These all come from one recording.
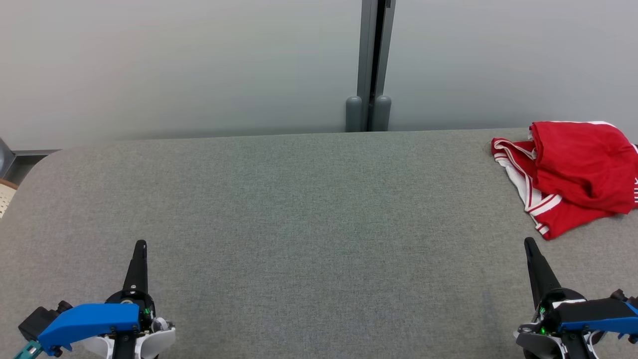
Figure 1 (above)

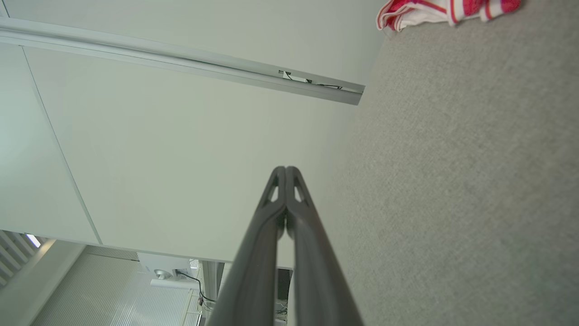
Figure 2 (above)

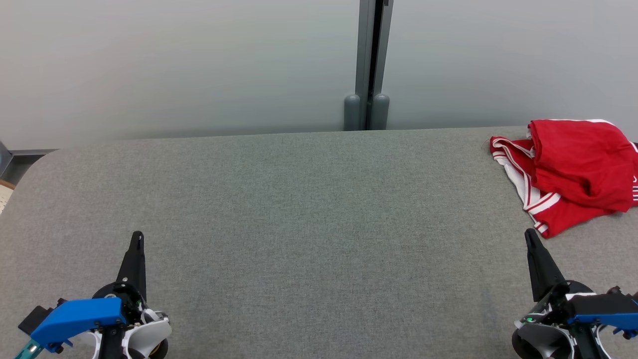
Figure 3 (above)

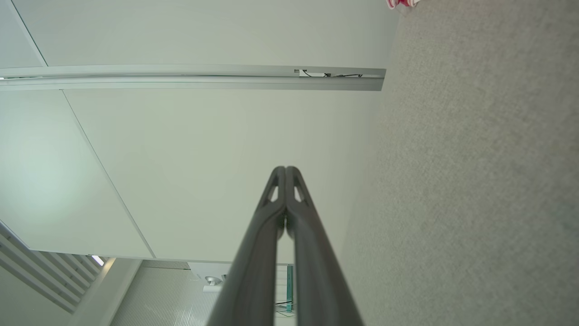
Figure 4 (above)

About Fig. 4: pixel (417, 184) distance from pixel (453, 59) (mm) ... 121
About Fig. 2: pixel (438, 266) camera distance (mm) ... 162
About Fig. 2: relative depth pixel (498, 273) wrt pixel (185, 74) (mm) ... -512
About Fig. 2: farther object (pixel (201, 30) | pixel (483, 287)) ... pixel (201, 30)
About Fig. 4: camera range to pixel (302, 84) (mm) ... 653
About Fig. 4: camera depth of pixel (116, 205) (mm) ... 985
